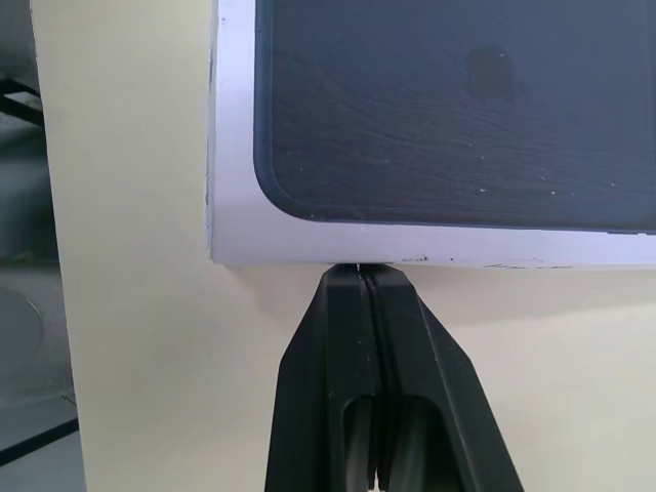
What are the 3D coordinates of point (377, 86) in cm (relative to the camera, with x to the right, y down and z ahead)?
(1.4, -3.9, 9.9)

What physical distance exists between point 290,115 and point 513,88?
0.064m

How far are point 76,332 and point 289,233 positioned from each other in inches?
3.49

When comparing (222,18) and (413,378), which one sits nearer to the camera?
(413,378)

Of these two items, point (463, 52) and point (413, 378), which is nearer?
point (413, 378)

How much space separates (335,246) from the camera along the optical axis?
0.290ft

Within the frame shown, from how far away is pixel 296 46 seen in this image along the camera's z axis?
96 mm

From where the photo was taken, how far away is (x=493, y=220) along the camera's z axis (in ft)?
0.352

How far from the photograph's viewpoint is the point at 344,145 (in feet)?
0.312

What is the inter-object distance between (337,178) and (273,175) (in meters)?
0.015

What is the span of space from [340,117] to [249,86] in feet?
0.072

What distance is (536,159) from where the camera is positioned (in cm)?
11.4

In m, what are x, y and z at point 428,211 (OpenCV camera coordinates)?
(0.028, -0.009, 0.105)

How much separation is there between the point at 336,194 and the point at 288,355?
4.1 cm

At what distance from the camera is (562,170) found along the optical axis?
0.389ft

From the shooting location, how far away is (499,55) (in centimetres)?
11.0

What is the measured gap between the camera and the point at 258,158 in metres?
0.092

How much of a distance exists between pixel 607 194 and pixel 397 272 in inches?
3.28

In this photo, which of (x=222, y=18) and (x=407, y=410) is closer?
(x=407, y=410)

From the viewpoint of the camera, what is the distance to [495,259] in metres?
0.095

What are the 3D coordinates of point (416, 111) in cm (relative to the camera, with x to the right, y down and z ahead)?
(2.4, -3.4, 10.1)
